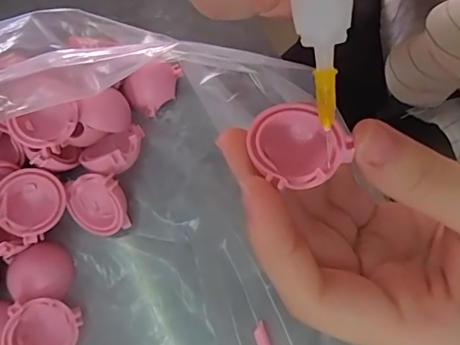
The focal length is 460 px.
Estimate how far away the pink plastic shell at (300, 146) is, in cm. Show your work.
Edges: (246, 146), (353, 146)
True size ≈ 3.4 cm
Size in the image = 353 - 246 = 107 px
Distance from the camera = focal length · true size / size in the image = 460 · 3.4 / 107 = 14.6 cm
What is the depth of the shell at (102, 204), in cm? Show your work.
Edges: (67, 204), (127, 204)
True size ≈ 2.8 cm
Size in the image = 127 - 67 = 60 px
Distance from the camera = focal length · true size / size in the image = 460 · 2.8 / 60 = 21.5 cm
